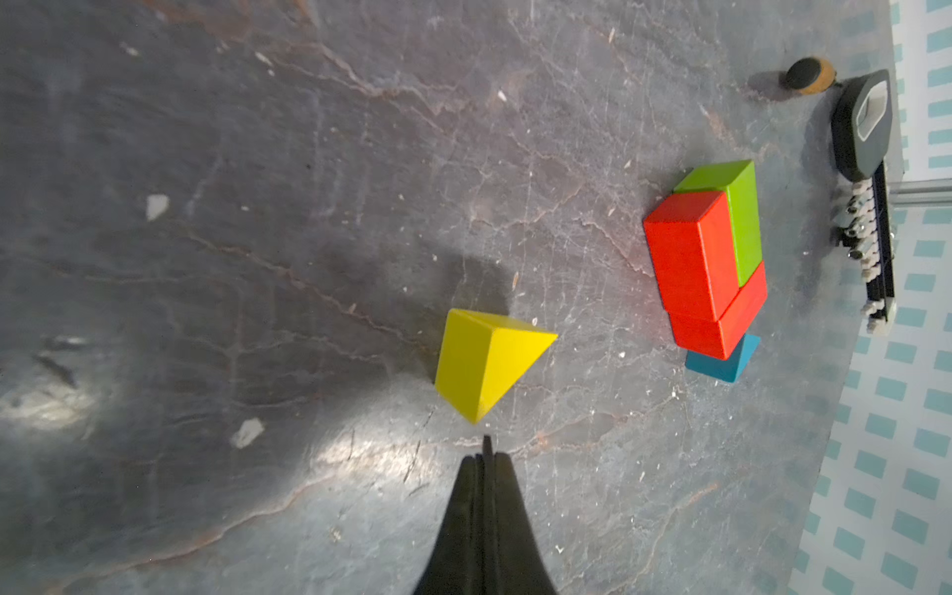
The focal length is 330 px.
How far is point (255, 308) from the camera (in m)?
0.090
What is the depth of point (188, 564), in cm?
9.0
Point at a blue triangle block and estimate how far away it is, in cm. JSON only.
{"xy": [725, 370], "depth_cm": 20.7}
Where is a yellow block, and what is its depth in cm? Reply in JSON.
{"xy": [494, 345], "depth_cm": 9.9}
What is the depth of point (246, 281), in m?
0.089
